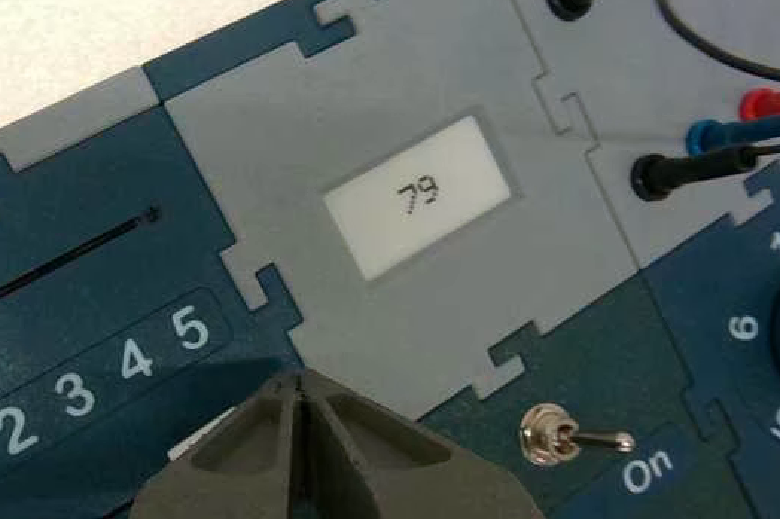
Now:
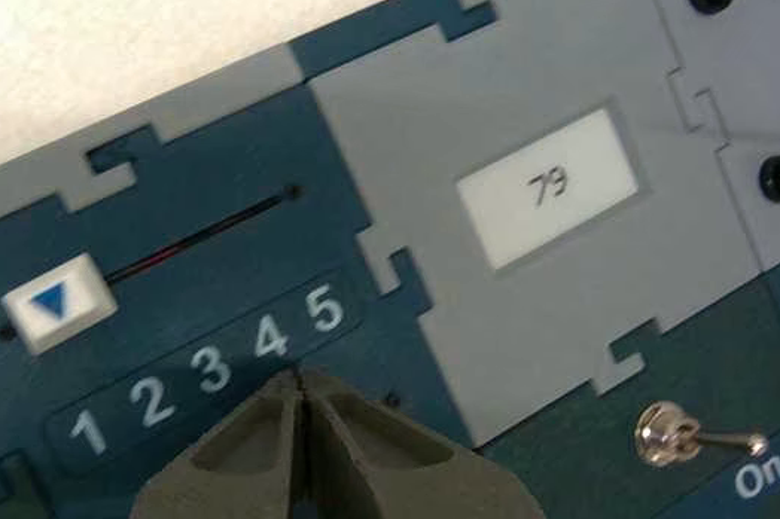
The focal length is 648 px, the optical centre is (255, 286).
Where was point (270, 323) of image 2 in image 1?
[134, 345]
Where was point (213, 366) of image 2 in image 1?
[77, 391]
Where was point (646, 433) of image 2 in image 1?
[529, 435]
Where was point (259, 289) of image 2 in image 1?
[121, 312]
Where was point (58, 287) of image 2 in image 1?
out of view
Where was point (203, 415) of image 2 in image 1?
[72, 440]
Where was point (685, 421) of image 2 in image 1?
[564, 422]
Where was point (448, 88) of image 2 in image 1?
[309, 103]
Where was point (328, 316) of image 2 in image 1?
[194, 335]
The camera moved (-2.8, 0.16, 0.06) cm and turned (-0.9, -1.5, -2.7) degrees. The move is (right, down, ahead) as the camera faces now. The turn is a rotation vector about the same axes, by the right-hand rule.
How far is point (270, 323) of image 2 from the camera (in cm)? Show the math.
Same point in image 1: (134, 345)
Lens distortion: small
Without the rotation = (134, 345) rotated by (0.9, 1.5, 2.7) degrees = (149, 329)
Disparity in x = 149 − 270 = -121 px
Pixels from centre = 149 − 255 = -106 px
Depth = (focal length × move right − pixels from centre × move ahead) / disparity = (648 × (-2.8) − (-106) × 0.06) / (-121) = (-1814.4 − (-6.36)) / (-121) = -1808.04 / (-121) = 14.9 cm
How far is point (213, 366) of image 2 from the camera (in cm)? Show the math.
Same point in image 1: (77, 391)
Lens distortion: small
Without the rotation = (77, 391) rotated by (0.9, 1.5, 2.7) degrees = (91, 372)
Disparity in x = 91 − 213 = -122 px
Pixels from centre = 91 − 255 = -164 px
Depth = (focal length × move right − pixels from centre × move ahead) / disparity = (648 × (-2.8) − (-164) × 0.06) / (-122) = (-1814.4 − (-9.84)) / (-122) = -1804.56 / (-122) = 14.8 cm
